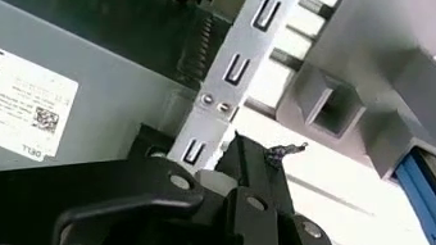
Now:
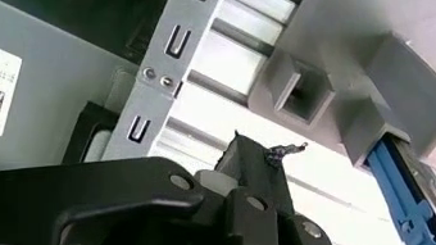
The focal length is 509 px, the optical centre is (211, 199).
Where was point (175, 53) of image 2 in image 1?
[233, 80]
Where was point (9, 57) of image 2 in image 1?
[66, 81]
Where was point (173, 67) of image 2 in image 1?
[231, 93]
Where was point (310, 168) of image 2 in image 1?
[335, 179]
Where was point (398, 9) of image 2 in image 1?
[426, 25]
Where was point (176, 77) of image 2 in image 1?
[233, 103]
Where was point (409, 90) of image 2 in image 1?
out of view
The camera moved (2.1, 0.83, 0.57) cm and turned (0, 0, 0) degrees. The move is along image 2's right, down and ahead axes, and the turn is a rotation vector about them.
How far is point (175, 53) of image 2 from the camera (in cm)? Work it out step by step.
In image 1: (233, 80)
Lens distortion: small
Corrected for the turn = (233, 80) rotated by (0, 0, 0) degrees = (233, 80)
Parallax in x = 233 - 175 = 58 px
Pixels from centre = 233 - 211 = 22 px
Depth = (focal length × move right - pixels from centre × move ahead) / parallax = (509 × 2.1 - 22 × 0.57) / 58 = (1068.9 - 12.54) / 58 = 1056.36 / 58 = 18.2 cm
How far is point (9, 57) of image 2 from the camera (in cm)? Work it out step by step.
In image 1: (66, 81)
Lens distortion: small
Corrected for the turn = (66, 81) rotated by (0, 0, 0) degrees = (66, 81)
Parallax in x = 66 - 9 = 57 px
Pixels from centre = 66 - 211 = -145 px
Depth = (focal length × move right - pixels from centre × move ahead) / parallax = (509 × 2.1 - (-145) × 0.57) / 57 = (1068.9 - (-82.65)) / 57 = 1151.55 / 57 = 20.2 cm
